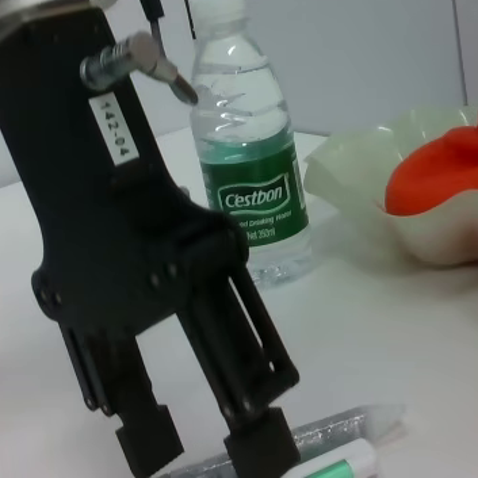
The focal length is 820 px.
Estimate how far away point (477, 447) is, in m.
0.323
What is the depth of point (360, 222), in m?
0.483
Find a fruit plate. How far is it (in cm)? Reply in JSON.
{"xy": [352, 167], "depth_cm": 57.1}
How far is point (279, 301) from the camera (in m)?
0.479
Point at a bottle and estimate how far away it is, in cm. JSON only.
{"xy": [240, 119], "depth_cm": 47.5}
